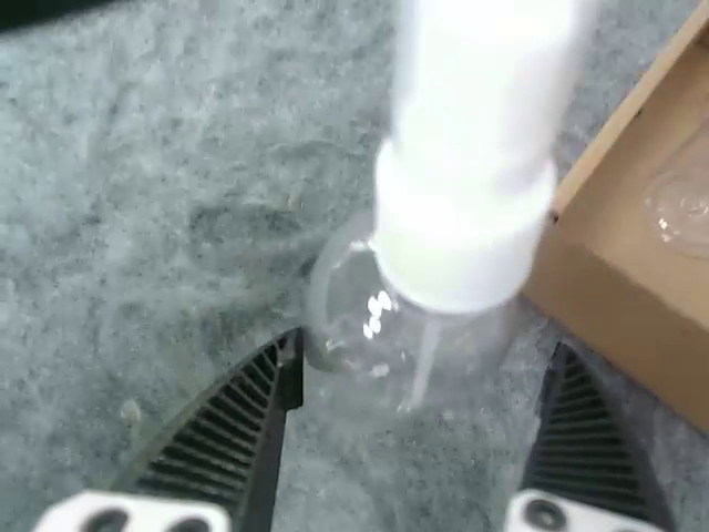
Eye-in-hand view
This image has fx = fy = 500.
Report the depth value at pixel x=224, y=44. -> Around 22.9 cm.
Estimate how far from the lens pixel x=291, y=232 is. -> Around 19.6 cm.
Identify the one closer to the camera: pixel x=300, y=510 or pixel x=311, y=136. -> Pixel x=300, y=510.
Depth reading at pixel x=117, y=89? -> Around 22.0 cm.
I want to know how far pixel x=101, y=402 is from the camera. -> Around 17.4 cm.
Pixel x=28, y=444 — depth? -> Around 16.9 cm.
dist pixel x=300, y=510 to pixel x=291, y=232? -> Around 9.9 cm.
